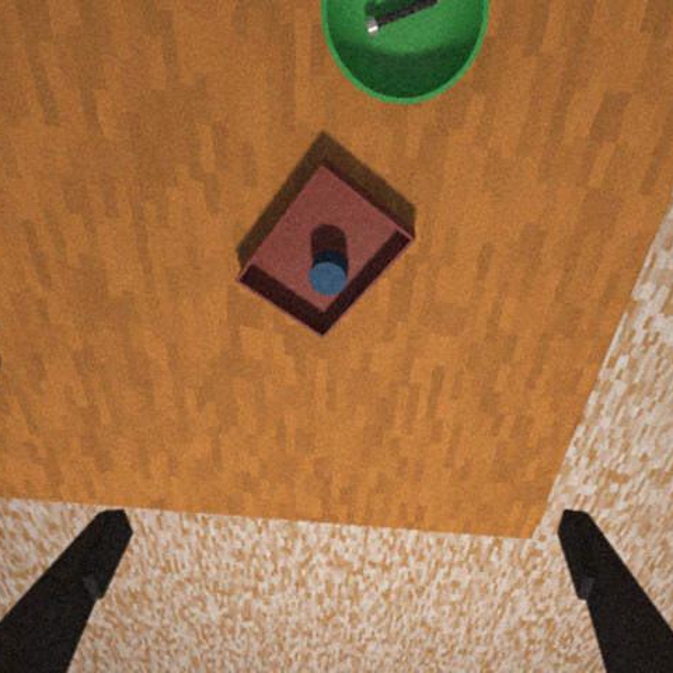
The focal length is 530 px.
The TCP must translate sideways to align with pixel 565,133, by 5 in to the right.
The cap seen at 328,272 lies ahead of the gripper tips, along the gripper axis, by 10 in.
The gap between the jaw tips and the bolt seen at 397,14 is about 11 in.
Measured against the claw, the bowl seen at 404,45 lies right.
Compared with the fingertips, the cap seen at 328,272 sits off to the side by 1 in to the left.
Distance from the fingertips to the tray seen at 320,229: 11 in.
